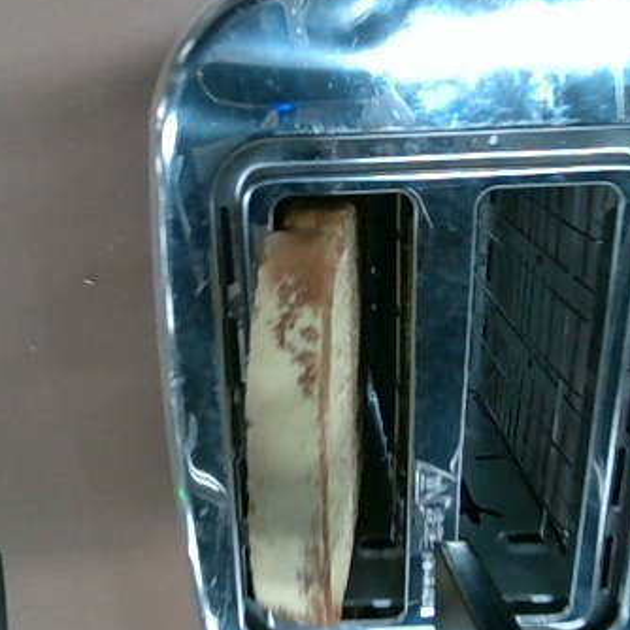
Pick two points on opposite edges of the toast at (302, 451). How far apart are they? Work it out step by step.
Real size ≈ 10.9 cm
Opposite edges: (302, 200), (302, 625)
Size in pixels = 625 - 200 = 425 px
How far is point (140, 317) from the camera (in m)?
0.392
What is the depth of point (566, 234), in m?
0.222
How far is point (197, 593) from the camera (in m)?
0.234
